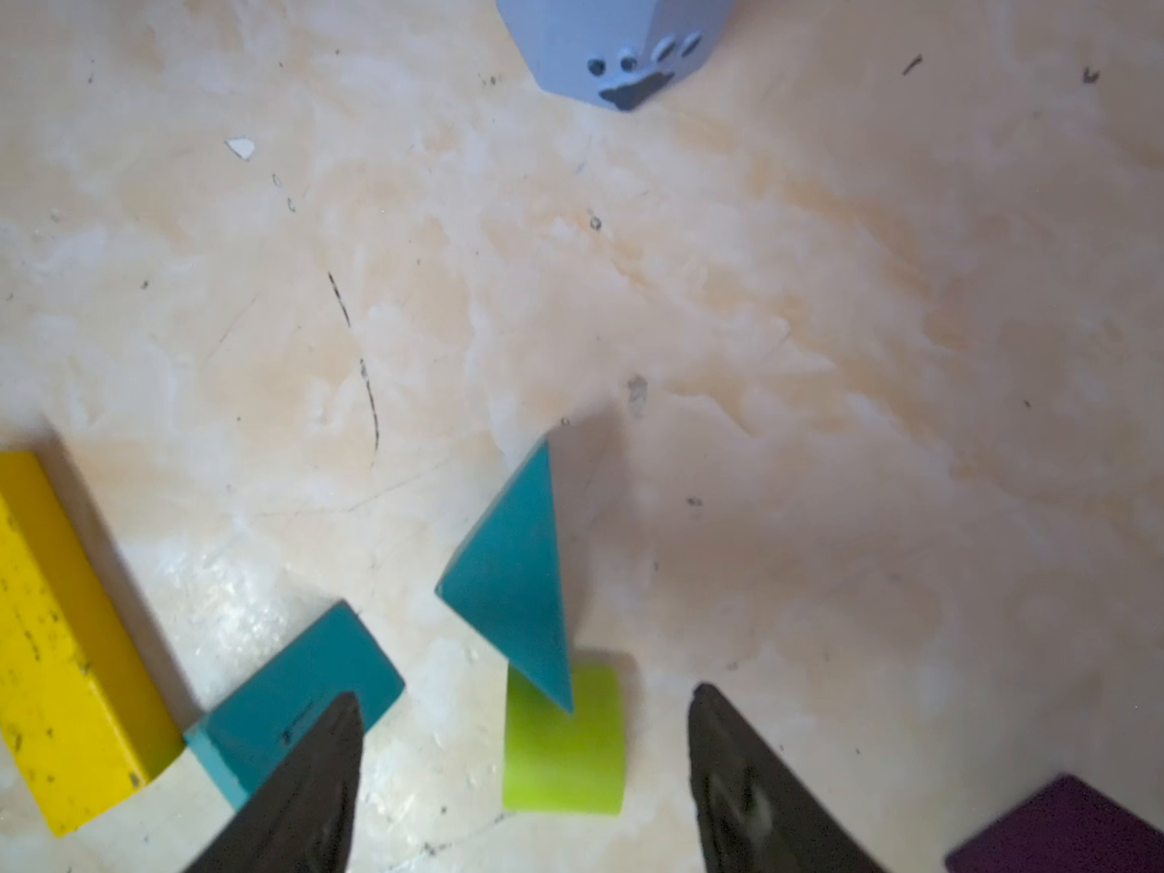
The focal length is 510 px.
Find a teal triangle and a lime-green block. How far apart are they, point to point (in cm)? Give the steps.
Teal triangle: at (500, 585), depth ≈ 11.3 cm
Lime-green block: at (561, 751), depth ≈ 12.6 cm
Difference in the image plane ≈ 4.4 cm
Depth difference = 12.6 − 11.3 = 1.3 cm
Total distance = √(difference in the image plane² + depth difference²) = √(4.4² + 1.3²) = 4.6 cm
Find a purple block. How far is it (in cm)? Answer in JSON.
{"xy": [1071, 850], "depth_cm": 12.8}
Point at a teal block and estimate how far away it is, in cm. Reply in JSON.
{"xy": [245, 735], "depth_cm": 11.9}
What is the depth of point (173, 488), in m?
0.144
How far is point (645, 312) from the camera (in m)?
0.141
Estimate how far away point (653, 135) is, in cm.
14.1
